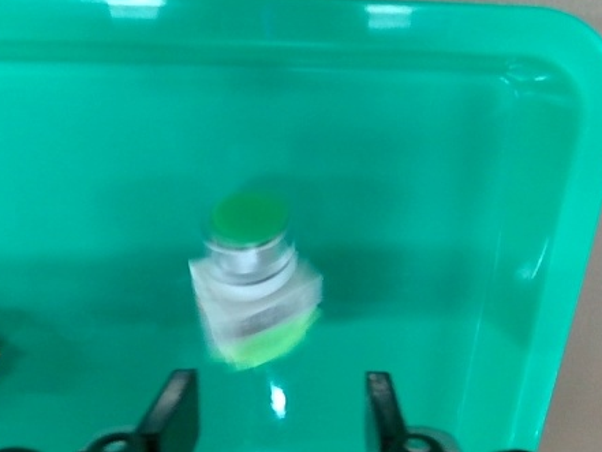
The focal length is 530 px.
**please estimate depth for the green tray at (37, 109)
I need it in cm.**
18.8 cm.

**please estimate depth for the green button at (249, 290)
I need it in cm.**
18.7 cm.

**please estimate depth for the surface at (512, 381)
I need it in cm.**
22.2 cm.

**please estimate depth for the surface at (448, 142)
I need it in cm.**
19.9 cm.

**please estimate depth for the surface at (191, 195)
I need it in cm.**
20.5 cm.

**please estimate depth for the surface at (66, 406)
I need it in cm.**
24.7 cm.

